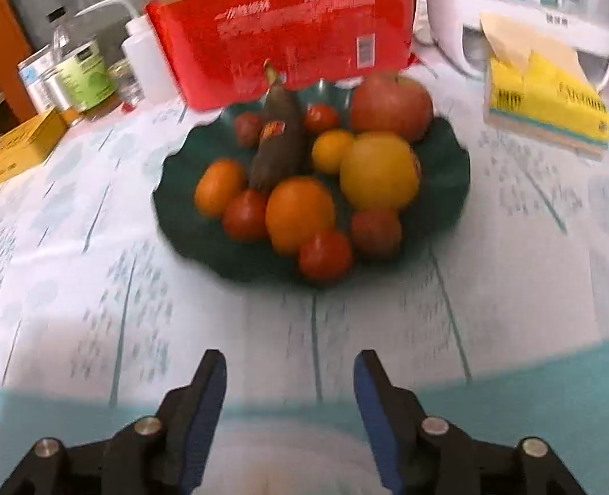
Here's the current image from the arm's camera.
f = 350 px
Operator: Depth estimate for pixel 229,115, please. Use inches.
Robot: Approx. 12.6 inches
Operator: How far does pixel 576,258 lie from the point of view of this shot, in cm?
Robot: Approx. 19.5 centimeters
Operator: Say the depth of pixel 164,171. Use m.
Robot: Approx. 0.275 meters
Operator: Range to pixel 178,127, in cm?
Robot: Approx. 37.3 centimeters
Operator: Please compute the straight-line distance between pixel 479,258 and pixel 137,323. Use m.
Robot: Approx. 0.230 meters
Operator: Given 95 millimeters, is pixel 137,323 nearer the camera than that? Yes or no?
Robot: No
